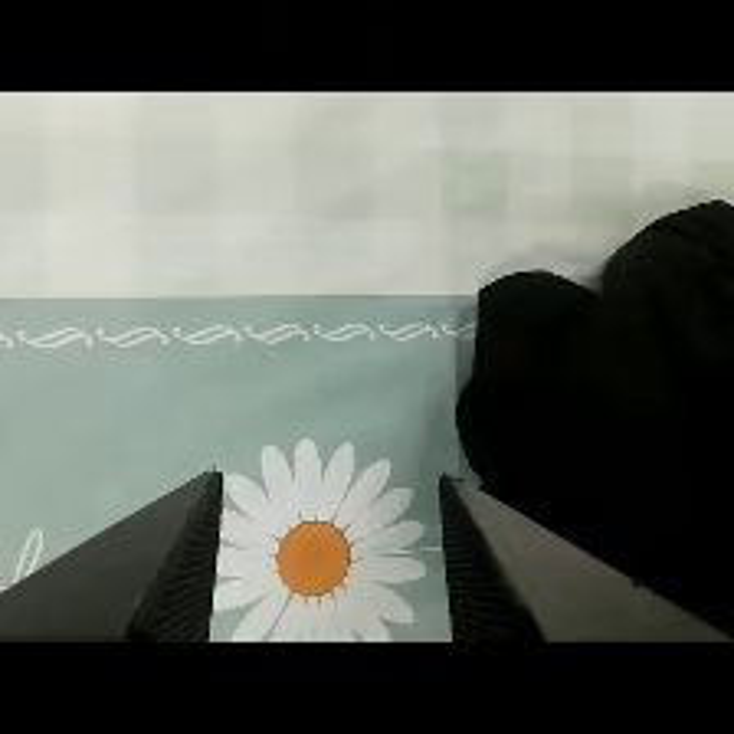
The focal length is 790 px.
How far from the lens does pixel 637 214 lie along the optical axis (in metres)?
0.437

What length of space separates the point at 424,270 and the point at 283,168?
87mm

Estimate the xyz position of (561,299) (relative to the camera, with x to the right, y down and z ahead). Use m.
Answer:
(0.113, -0.041, 0.404)

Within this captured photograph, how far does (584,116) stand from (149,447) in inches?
11.40

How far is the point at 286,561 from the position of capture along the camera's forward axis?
38.4cm

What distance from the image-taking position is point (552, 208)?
1.386 ft

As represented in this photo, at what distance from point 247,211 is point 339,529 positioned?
162 mm

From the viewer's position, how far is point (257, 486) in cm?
38.0

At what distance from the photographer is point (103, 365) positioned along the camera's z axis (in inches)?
14.18

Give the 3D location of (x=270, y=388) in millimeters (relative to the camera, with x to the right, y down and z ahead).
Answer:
(-35, 4, 381)

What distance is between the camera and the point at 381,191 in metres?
0.396

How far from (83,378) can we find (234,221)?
0.334ft

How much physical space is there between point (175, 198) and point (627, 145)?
249 mm

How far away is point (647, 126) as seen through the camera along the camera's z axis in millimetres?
439

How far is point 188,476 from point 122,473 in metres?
0.030

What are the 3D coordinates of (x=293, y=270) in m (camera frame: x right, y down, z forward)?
(-0.024, -0.053, 0.384)

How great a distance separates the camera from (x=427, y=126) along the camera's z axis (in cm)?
40.3

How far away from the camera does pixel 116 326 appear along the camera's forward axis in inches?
14.24
